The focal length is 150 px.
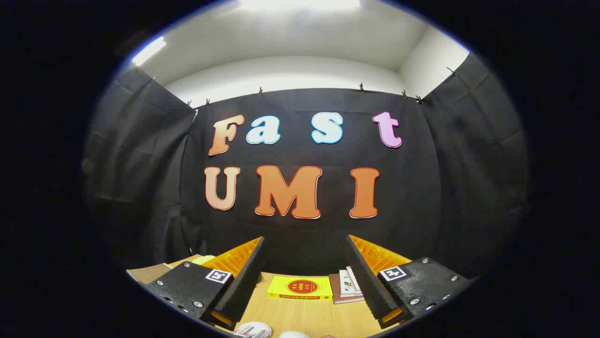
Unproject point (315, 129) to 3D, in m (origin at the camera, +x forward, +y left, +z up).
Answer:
(0.876, -0.063, 0.309)

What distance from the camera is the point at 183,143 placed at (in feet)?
3.285

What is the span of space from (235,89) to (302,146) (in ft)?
3.547

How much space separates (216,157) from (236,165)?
0.210 meters

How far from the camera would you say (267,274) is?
0.605 m

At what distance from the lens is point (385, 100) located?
0.878m

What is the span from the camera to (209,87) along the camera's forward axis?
126.7 cm

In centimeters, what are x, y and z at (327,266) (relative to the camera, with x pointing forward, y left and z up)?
(68.0, -12.4, -55.7)

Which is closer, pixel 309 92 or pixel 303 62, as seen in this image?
pixel 309 92

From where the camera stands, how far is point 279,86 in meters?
1.134

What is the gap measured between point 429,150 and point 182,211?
1.835 metres

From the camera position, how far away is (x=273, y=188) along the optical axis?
0.816m

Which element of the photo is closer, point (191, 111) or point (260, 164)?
point (260, 164)

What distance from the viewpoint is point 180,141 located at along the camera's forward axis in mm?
965

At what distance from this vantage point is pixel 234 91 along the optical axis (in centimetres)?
118.1

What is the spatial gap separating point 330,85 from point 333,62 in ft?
1.651

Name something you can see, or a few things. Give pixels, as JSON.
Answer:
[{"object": "wooden table", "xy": [305, 314]}]

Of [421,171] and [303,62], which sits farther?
[303,62]
